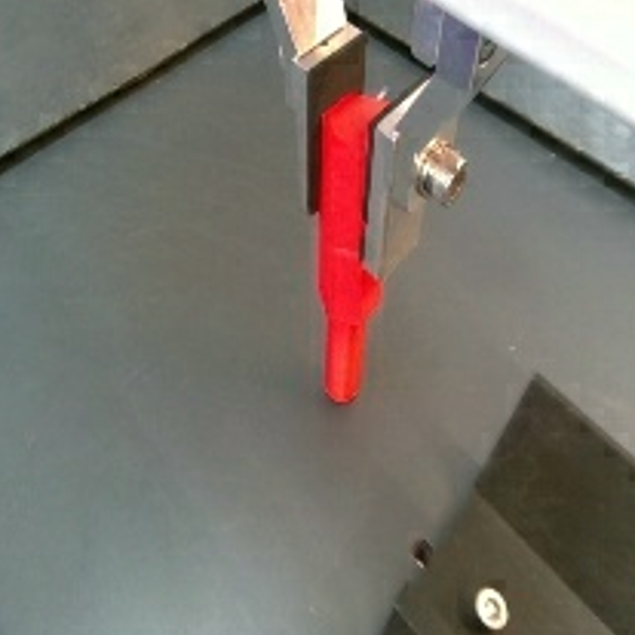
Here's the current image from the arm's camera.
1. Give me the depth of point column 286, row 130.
295mm
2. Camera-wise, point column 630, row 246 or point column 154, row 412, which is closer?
point column 154, row 412
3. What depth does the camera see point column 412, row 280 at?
239mm
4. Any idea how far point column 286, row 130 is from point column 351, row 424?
155mm
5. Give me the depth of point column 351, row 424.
202mm
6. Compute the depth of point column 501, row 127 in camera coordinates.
299mm
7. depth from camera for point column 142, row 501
186mm
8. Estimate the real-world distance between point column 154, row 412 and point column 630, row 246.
247mm
